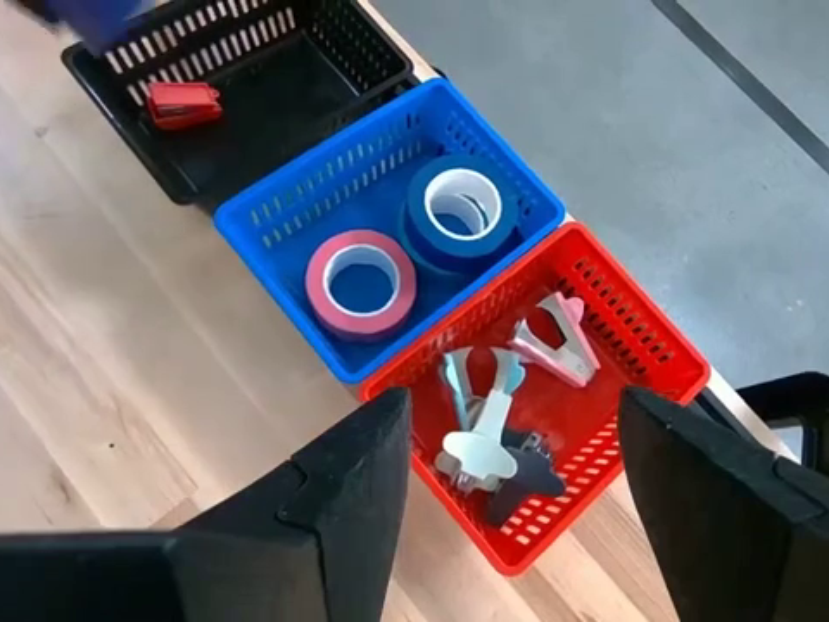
Question: Scanning the image column by column from left to right, which do you reach first, the red stapler or the blue roll at (460, 213)?
Answer: the red stapler

Question: Is pulling the red stapler to the left in the photo a way to move it away from the pink roll at (360, 280)?
Answer: yes

